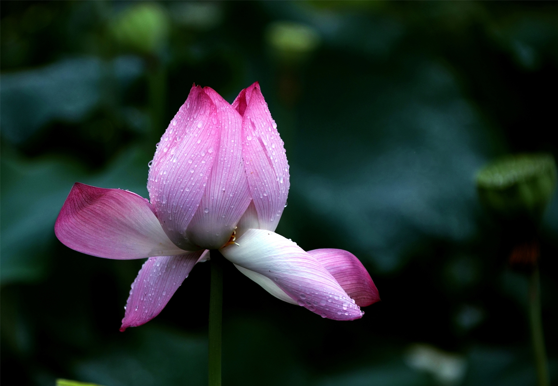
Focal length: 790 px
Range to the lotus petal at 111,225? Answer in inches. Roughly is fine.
Roughly 19 inches from the viewpoint.
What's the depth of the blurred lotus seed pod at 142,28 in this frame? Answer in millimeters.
Close to 1292 millimeters.
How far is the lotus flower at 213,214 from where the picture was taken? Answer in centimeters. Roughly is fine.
About 47 centimeters from the camera.
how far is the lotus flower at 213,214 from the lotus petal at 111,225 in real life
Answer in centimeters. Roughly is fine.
I'd say 6 centimeters.
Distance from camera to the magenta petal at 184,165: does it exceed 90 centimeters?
no
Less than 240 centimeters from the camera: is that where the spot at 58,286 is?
yes
